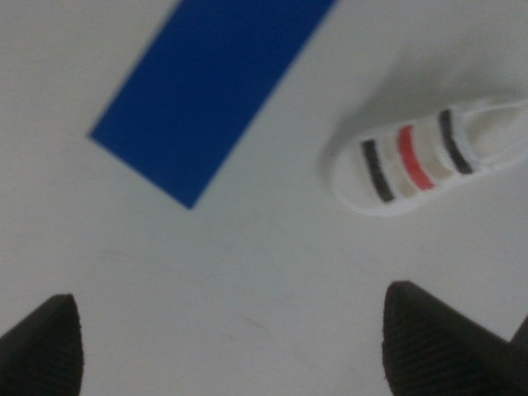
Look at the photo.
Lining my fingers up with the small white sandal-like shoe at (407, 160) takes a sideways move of 0.110m to the right.
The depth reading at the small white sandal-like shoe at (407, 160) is 0.303m.
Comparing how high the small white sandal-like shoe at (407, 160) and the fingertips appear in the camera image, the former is higher.
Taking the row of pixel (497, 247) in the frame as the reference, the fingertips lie below it.
